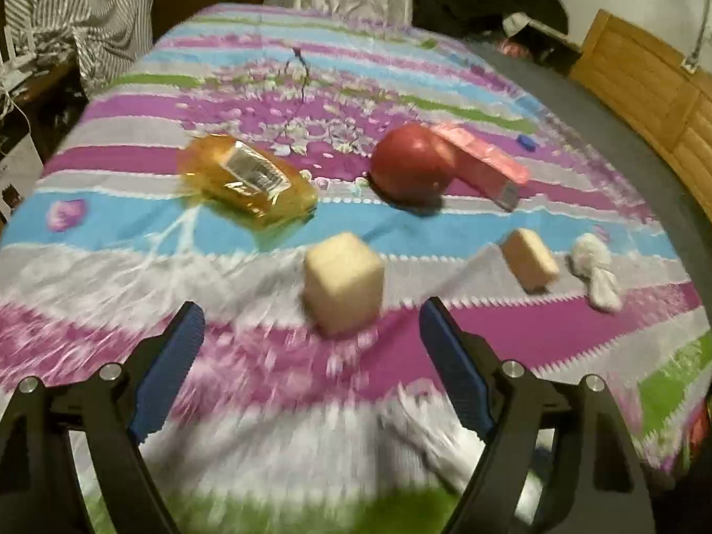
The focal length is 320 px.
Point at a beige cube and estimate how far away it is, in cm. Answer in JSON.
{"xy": [343, 281], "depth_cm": 15.6}
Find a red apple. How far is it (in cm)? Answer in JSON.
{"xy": [409, 162], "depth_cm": 25.6}
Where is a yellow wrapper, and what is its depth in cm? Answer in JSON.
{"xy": [246, 182], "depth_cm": 22.4}
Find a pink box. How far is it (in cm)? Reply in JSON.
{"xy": [483, 162], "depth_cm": 31.2}
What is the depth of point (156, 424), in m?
0.062
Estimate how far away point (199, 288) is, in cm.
18.4
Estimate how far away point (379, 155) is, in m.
0.271
